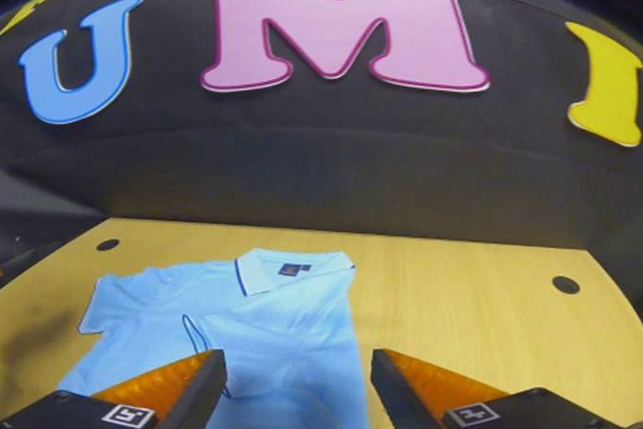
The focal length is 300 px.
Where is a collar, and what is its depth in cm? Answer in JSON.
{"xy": [259, 266], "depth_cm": 47.9}
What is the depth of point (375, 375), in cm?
13.8
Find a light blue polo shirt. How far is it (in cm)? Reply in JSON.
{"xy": [254, 306], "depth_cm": 39.0}
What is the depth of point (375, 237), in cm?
55.2
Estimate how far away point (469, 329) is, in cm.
33.8
